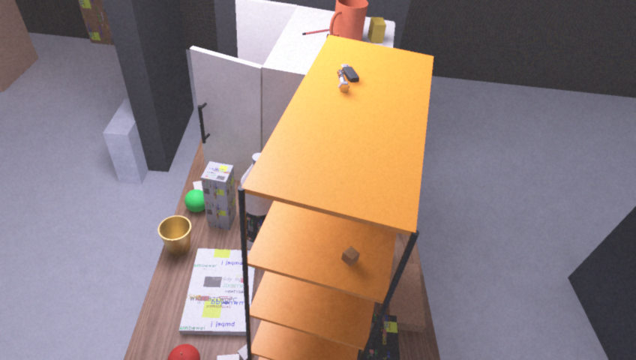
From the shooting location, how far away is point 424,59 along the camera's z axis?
0.74 meters

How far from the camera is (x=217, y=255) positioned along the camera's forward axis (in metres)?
1.08

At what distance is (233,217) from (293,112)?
0.67 metres

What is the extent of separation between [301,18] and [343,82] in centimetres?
71.1

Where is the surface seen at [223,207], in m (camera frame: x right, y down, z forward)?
(-0.255, 0.074, 1.100)

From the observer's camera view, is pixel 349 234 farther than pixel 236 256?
No

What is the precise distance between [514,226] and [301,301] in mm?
1875

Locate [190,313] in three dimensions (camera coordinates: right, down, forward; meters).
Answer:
(-0.301, 0.314, 0.956)

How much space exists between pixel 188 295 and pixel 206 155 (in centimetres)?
46.9

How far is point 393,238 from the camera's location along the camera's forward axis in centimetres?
62.3

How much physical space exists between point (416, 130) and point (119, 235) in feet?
5.76

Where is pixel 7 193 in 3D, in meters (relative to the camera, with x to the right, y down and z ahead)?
(-1.560, 0.070, 2.035)

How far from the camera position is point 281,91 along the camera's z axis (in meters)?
1.04

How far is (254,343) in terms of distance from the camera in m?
0.78

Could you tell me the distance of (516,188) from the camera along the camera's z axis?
2.44 meters

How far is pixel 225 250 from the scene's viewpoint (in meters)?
1.09

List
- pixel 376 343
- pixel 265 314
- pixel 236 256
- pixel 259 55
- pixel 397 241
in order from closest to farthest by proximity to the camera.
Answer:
1. pixel 265 314
2. pixel 376 343
3. pixel 236 256
4. pixel 397 241
5. pixel 259 55

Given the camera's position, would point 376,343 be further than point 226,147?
No

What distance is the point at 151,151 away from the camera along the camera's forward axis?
7.034 feet

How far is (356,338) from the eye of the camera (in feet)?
2.15

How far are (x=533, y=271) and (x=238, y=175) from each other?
157.3 cm

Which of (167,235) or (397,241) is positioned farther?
(397,241)

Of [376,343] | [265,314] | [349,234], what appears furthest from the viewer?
[376,343]
